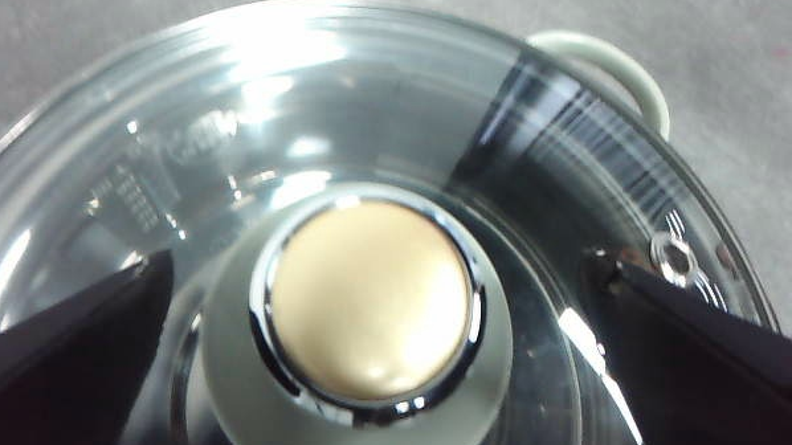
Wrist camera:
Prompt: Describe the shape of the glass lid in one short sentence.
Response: The glass lid is round.

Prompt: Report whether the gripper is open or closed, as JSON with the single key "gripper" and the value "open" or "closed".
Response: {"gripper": "open"}

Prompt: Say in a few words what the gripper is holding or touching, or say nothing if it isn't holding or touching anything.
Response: nothing

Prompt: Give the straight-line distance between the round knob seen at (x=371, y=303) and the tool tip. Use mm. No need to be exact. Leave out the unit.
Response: 15

